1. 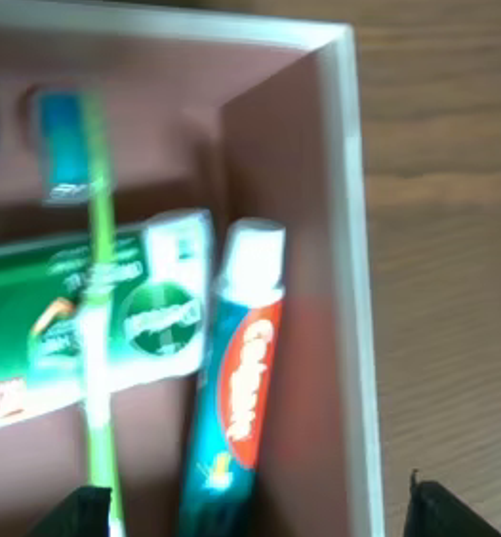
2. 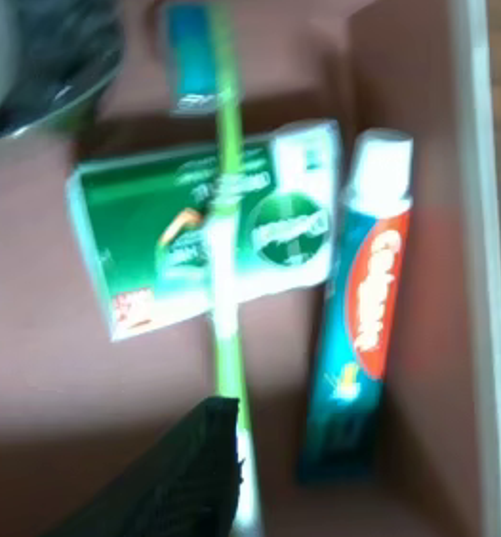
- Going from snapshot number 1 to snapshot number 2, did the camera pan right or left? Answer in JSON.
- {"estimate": "left"}
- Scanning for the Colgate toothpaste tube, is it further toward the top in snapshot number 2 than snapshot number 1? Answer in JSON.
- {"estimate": "yes"}
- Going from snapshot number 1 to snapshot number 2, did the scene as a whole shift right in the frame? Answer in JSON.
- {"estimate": "yes"}
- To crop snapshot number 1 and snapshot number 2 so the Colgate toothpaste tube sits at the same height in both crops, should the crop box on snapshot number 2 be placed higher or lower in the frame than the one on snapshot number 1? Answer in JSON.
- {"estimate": "higher"}
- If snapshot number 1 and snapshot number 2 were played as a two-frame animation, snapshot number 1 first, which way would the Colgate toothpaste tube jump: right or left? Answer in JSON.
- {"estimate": "right"}
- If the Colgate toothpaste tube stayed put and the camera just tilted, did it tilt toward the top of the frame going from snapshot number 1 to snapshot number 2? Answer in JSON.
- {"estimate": "no"}
